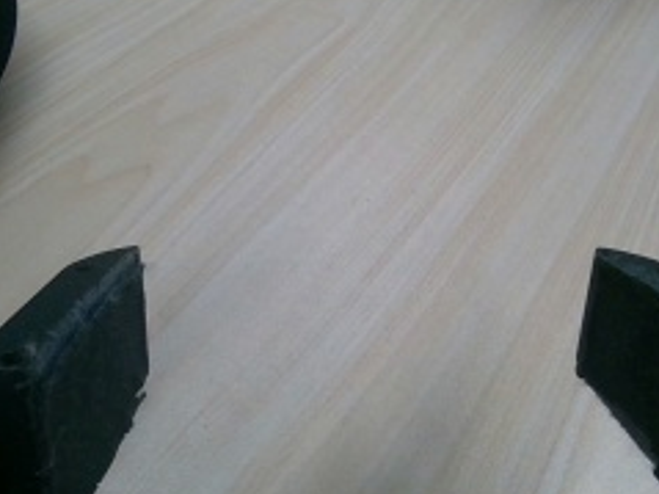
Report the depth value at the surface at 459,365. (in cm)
16.7 cm.
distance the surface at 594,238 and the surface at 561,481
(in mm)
81 mm.
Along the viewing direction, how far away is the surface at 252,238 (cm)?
19.0 cm.
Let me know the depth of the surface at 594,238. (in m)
0.195 m.
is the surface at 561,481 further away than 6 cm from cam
Yes.
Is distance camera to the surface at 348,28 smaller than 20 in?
Yes.
